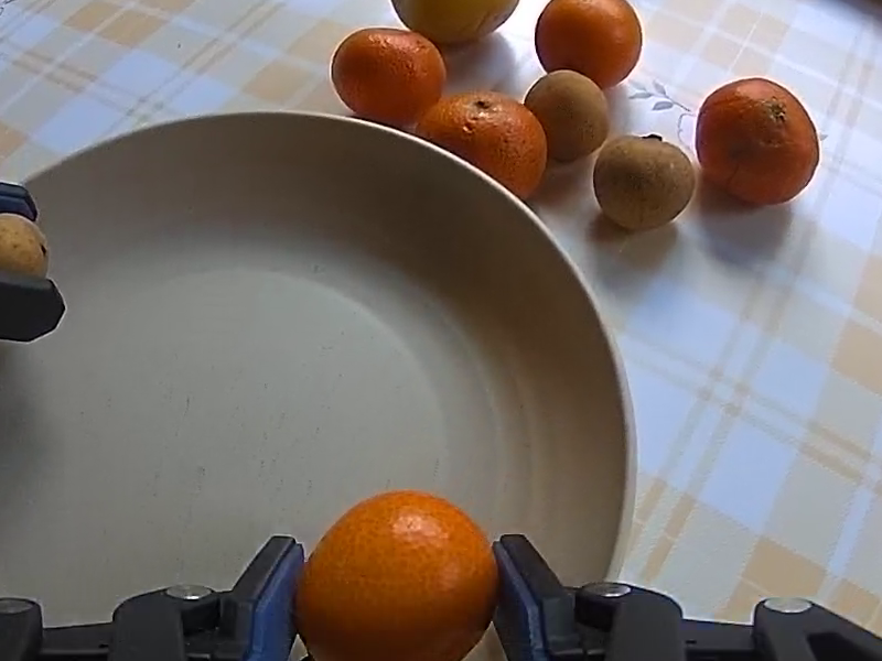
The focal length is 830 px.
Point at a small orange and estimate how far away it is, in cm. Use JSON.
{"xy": [394, 602], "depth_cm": 12.1}
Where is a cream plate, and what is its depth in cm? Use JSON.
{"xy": [314, 314], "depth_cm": 21.7}
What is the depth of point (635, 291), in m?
0.220
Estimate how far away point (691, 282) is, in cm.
22.1
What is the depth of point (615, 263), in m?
0.226
